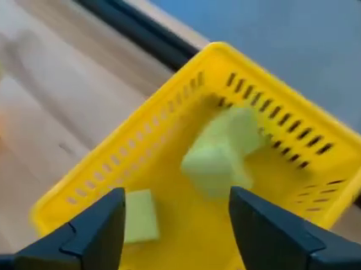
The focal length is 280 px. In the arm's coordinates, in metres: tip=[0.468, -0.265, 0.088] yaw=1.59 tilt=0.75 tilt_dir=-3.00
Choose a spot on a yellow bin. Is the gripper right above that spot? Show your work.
Yellow bin: at (276, 126)
Spot straight below the gripper: (185, 226)
Error right in the picture ≈ 0.062 m
Error up in the picture ≈ 0.060 m
Picture right, in the arm's axes = (cos(yaw), sin(yaw)) = (cos(1.59), sin(1.59)) = (-0.019, 1.000)
Picture up, in the arm's axes = (-sin(yaw), cos(yaw)) = (-1.000, -0.019)
Move = error right × picture right + error up × picture up = 0.062 × (-0.019, 1.000) + 0.060 × (-1.000, -0.019) = (-0.061, 0.061) m
New position = tip + move = (0.468, -0.265) + (-0.061, 0.061) = (0.407, -0.204) m
Distance to move = √((-0.061)² + 0.061²) = 0.086 m
Lined up (within 0.02 m)? 0.086 ≥ 0.02, so no
